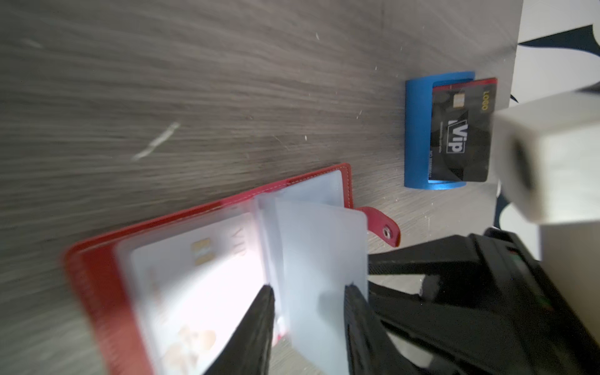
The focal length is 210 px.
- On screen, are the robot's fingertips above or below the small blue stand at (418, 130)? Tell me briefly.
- The robot's fingertips appear below the small blue stand at (418, 130) in the picture.
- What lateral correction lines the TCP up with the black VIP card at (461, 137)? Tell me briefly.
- Just about 152 mm to the right.
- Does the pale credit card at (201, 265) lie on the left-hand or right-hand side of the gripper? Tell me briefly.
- Should be left.
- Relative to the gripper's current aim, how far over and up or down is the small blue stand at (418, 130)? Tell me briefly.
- That's 116 mm to the right and 36 mm up.
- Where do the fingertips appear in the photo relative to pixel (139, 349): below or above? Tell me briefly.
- In the photo, the fingertips are above pixel (139, 349).
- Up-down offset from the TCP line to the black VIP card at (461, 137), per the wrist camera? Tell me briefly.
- Move 33 mm up.
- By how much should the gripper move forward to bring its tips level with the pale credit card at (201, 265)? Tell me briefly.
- Approx. 17 mm.
